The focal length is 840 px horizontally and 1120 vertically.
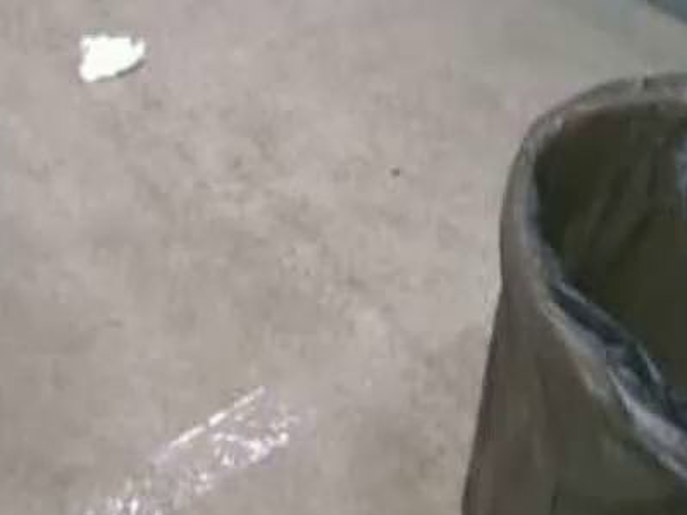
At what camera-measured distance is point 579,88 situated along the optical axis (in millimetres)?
1047

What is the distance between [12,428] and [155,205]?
246 millimetres

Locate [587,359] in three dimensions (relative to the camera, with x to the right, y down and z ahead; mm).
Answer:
(93, 29, 345)

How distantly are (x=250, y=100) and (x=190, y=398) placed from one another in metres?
0.372

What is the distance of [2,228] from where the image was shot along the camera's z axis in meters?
0.760

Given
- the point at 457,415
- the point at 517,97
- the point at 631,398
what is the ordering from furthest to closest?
the point at 517,97, the point at 457,415, the point at 631,398

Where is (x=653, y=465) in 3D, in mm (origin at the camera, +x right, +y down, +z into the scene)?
(109, 56, 325)

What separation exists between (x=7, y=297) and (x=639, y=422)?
54.7 centimetres

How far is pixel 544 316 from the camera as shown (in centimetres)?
36.3

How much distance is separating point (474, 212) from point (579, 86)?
26.9cm

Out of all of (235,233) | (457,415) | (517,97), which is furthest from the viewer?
(517,97)

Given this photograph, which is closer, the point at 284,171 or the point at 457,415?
the point at 457,415

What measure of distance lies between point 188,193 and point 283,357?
0.645 ft

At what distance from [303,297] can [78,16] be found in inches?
19.81

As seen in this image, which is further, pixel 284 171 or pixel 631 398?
pixel 284 171

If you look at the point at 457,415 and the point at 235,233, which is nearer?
the point at 457,415

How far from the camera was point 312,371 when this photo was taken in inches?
27.27

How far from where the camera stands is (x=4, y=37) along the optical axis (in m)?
0.999

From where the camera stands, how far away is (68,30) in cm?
102.1

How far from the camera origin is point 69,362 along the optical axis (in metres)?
0.662

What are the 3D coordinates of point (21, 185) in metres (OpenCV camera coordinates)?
(-0.324, -0.052, 0.809)

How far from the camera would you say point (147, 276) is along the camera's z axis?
0.743m

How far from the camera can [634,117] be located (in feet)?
1.587
